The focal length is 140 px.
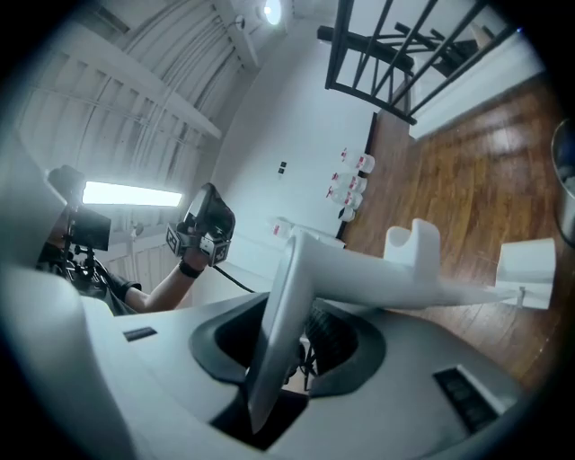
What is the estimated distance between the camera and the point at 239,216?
232.6 cm

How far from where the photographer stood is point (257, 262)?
229.7 cm

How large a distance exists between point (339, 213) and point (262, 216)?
1.294 m

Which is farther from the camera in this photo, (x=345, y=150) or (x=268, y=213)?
(x=268, y=213)

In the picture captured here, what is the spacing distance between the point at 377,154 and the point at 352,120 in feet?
2.915

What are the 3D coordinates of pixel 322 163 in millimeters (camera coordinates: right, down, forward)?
(580, -1063, 2106)

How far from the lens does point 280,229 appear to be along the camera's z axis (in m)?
2.076

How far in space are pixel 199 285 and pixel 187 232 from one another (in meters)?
3.202

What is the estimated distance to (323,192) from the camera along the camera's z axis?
2.172 meters

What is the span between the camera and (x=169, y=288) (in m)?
0.248

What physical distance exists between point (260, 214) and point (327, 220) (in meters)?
1.148

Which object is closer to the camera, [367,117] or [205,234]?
[205,234]

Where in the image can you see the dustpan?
(526, 264)

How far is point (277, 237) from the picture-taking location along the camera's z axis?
7.574 ft

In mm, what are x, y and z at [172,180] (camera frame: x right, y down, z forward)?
(-1919, -770, 1772)

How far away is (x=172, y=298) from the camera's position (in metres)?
0.249

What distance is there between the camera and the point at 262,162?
85.88 inches
